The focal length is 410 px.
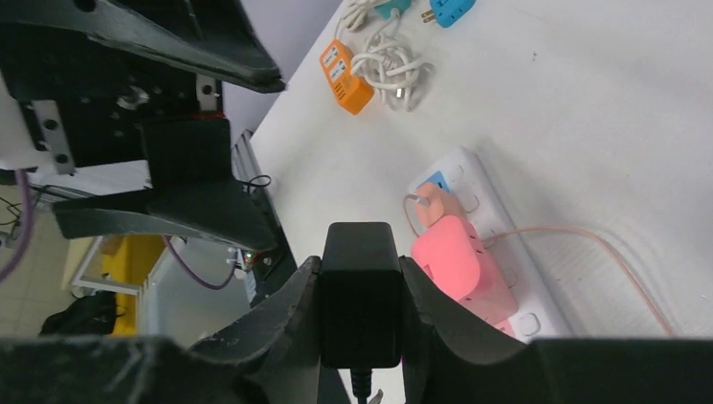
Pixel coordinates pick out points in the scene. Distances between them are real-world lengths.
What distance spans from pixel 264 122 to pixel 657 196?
0.727 m

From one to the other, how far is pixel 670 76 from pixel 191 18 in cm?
36.2

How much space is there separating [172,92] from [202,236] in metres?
0.089

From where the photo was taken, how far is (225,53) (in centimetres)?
16.4

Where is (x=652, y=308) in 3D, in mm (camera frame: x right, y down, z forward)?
(206, 74, 280)

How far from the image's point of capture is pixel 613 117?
13.94 inches

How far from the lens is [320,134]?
700 mm

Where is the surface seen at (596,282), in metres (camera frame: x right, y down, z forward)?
(0.190, 0.064, 0.321)

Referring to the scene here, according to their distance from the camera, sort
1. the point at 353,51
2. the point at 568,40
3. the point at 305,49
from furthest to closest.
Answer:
the point at 305,49 → the point at 353,51 → the point at 568,40

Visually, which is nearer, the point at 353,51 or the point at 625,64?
the point at 625,64

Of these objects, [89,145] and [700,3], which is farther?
[700,3]

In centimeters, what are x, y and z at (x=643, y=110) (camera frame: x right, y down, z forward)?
(23.9, -7.6, 33.8)

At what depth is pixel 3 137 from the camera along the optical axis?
22.4 cm

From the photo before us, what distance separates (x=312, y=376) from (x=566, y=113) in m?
0.377

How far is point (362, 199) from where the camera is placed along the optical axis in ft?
1.848

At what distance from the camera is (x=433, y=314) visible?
0.291ft

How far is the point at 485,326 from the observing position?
0.268ft

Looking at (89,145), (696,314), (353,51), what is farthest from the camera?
(353,51)

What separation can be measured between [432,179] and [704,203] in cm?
23.0

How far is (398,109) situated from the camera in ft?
1.867

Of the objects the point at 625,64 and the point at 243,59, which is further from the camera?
the point at 625,64

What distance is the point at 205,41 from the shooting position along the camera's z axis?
0.167 m

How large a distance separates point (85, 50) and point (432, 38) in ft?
1.481
